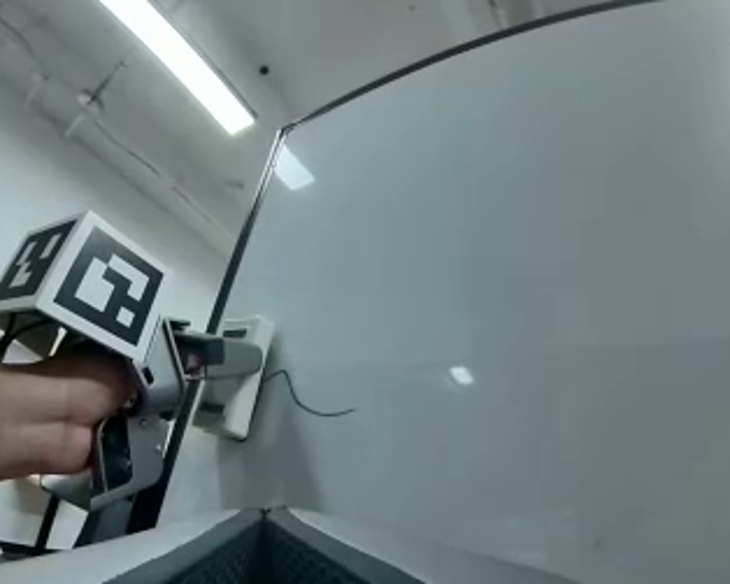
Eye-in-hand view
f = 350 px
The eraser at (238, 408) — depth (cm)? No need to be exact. around 27 cm
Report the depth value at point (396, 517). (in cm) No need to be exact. around 20 cm
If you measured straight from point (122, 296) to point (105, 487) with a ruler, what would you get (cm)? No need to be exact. around 11 cm
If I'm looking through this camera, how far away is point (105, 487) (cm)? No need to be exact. around 14 cm
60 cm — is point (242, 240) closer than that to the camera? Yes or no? yes
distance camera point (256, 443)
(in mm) around 276 mm
